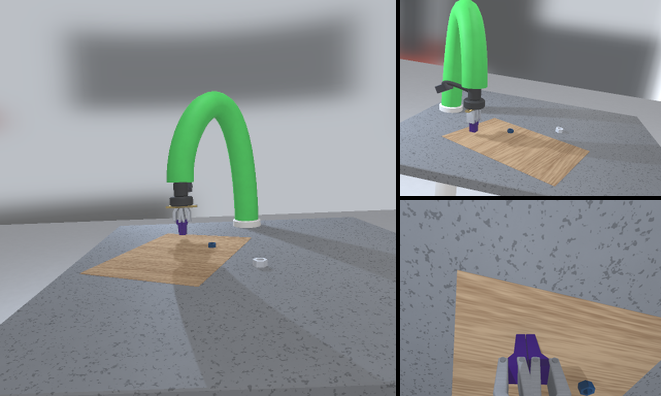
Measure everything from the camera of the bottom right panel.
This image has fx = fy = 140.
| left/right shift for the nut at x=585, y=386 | right: 0.09 metres |
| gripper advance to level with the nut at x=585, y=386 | 0.01 metres |
